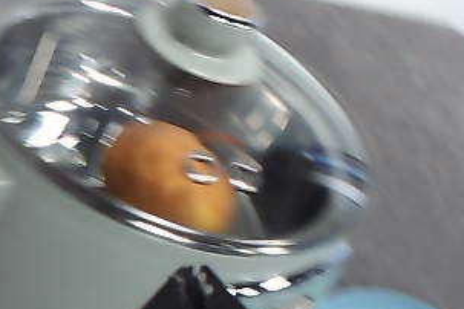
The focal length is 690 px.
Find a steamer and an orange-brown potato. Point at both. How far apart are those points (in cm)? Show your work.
Steamer: at (75, 242), depth ≈ 29.3 cm
Orange-brown potato: at (169, 178), depth ≈ 37.4 cm
Gap in the image plane ≈ 4.4 cm
Depth gap = 37.4 - 29.3 = 8.1 cm
Distance = √(gap in the image plane² + depth gap²) = √(4.4² + 8.1²) = 9.2 cm
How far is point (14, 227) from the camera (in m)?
0.302
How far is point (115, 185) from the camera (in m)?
0.404
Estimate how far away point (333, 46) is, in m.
0.891
